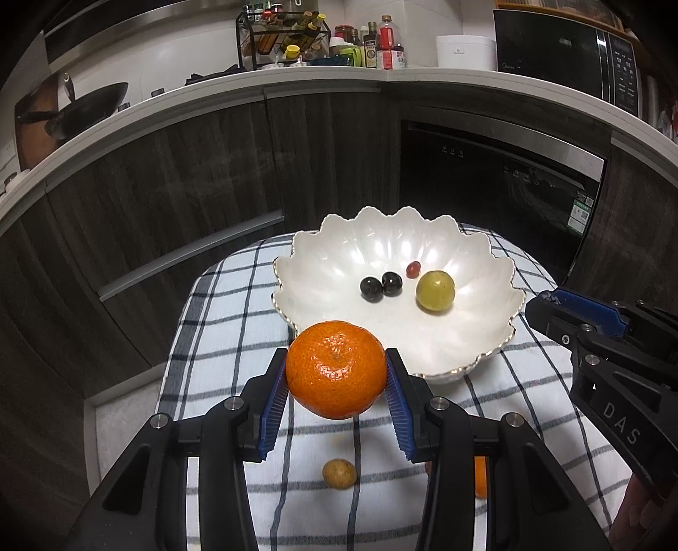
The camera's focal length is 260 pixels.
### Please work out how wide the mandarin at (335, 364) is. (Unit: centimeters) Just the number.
4.2

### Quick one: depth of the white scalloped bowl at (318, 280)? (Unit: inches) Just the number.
13.4

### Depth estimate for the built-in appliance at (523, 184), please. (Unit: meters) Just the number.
0.442

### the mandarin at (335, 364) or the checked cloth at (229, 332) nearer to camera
mandarin

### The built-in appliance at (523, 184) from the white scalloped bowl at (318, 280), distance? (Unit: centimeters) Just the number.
51.2

